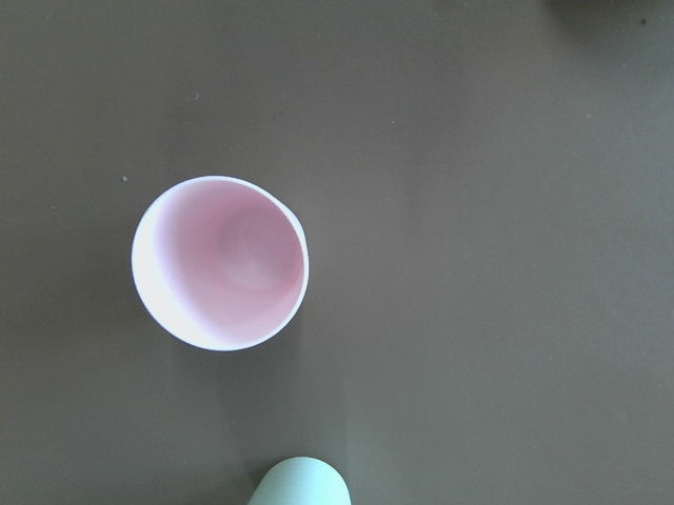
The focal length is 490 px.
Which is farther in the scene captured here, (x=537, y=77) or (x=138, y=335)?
(x=138, y=335)

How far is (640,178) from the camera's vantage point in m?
0.277

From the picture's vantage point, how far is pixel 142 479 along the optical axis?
0.312m

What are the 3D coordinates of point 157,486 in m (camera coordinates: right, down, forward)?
(-0.116, 0.152, 0.312)

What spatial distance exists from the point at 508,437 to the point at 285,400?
13.8 centimetres

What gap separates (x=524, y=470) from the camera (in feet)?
0.983

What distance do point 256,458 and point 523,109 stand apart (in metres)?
0.265

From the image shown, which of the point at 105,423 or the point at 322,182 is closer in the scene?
the point at 322,182

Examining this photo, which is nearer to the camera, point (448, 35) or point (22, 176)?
point (448, 35)

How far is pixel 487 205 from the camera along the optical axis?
11.14 inches

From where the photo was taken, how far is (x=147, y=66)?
0.284m

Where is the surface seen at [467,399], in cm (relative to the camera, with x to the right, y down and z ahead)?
(7.8, 9.0, 29.6)

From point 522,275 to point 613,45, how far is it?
0.137m

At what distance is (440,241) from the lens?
0.940 feet

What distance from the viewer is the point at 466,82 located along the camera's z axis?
0.906 ft

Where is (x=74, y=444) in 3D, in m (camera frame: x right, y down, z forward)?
(-0.170, 0.125, 0.312)

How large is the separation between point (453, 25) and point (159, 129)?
0.179 metres

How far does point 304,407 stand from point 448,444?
0.299ft

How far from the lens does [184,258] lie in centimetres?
25.5

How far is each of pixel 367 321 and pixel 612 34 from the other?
0.213m

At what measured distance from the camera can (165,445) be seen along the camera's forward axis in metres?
0.309
